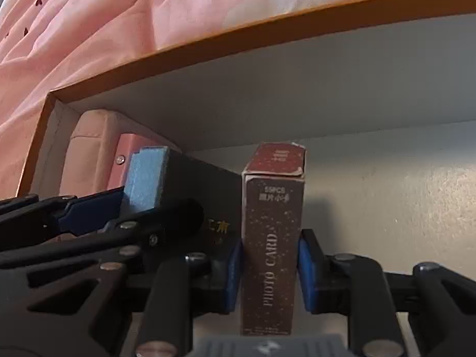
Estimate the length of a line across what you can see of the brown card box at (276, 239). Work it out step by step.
Actual span ≈ 1.8 cm
Edges: (243, 239), (298, 239)
Span in pixels = 298 - 243 = 55 px
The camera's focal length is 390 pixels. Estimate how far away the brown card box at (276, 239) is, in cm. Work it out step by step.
Distance = focal length · actual span / span in pixels = 390 · 1.8 / 55 = 12.8 cm
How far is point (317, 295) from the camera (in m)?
0.091
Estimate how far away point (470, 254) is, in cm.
19.1
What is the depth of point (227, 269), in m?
0.099
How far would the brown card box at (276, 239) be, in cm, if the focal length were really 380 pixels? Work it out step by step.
Distance = focal length · actual span / span in pixels = 380 · 1.8 / 55 = 12.4 cm
